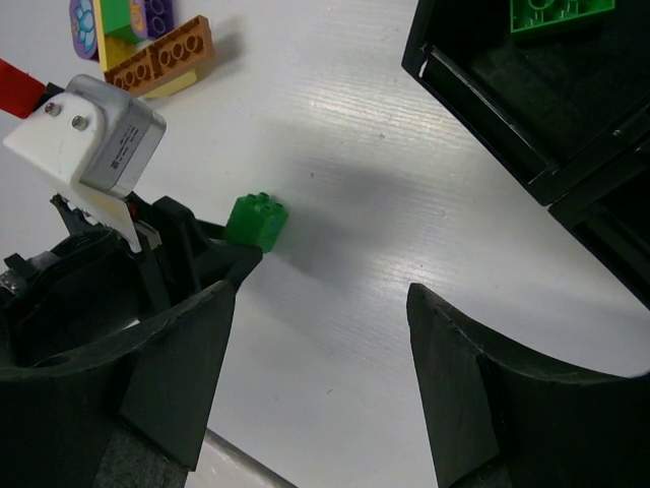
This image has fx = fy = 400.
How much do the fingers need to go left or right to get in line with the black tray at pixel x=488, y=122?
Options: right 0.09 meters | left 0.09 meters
right 0.09 meters
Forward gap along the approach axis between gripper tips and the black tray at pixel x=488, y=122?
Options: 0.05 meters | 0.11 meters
0.11 meters
